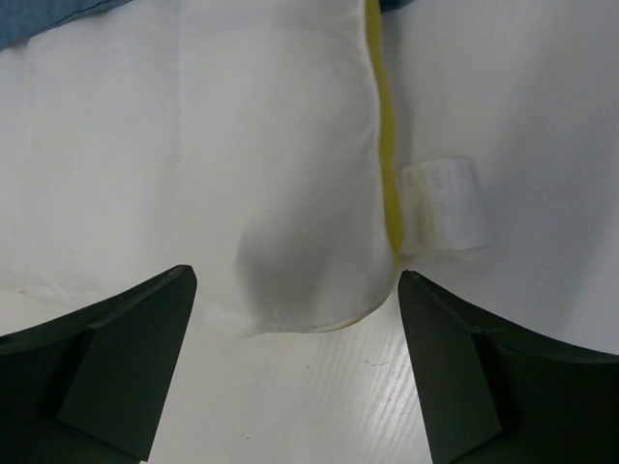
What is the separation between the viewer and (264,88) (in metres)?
0.178

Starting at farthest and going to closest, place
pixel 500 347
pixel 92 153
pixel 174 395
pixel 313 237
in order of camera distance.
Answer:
pixel 174 395, pixel 92 153, pixel 313 237, pixel 500 347

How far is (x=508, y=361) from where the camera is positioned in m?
0.068

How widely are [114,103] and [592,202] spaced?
10.52 inches

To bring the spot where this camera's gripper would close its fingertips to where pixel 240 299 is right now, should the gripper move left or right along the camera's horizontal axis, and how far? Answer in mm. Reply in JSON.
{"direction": "left", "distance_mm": 27}

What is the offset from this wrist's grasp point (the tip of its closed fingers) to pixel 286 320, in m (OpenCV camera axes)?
(-0.005, 0.024, 0.033)

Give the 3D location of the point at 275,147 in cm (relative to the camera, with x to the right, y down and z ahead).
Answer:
(-1.6, -4.1, 17.5)

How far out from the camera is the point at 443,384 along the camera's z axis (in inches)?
3.99

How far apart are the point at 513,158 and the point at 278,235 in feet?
0.469

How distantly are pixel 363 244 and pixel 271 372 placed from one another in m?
0.146

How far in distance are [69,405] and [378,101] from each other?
0.167 metres

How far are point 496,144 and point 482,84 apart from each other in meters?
0.037

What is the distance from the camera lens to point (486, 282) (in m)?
0.218

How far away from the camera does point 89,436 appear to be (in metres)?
0.082

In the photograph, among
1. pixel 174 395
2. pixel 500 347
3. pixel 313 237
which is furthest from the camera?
pixel 174 395

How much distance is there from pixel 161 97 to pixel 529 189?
0.682 ft

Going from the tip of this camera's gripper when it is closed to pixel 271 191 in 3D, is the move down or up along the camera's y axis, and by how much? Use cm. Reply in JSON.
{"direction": "up", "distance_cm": 3.7}

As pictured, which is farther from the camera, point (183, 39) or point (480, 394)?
point (183, 39)

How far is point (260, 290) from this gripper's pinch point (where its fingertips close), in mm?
36

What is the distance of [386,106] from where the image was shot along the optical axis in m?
0.191

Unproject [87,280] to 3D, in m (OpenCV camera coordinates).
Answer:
(-0.132, 0.027, 0.223)

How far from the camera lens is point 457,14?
0.747 feet

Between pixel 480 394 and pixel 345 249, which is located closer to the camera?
pixel 480 394

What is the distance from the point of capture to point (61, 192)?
0.234m

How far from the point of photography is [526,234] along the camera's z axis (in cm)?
21.0

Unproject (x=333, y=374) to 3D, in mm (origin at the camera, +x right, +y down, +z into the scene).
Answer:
(16, 93, 253)

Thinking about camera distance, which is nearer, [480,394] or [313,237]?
[480,394]
